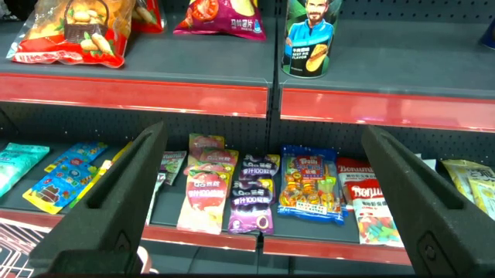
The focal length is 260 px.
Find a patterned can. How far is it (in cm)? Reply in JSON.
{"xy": [312, 14], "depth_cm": 29.5}
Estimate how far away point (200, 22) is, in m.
0.446
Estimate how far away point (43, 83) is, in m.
0.365
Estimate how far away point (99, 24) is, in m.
0.362
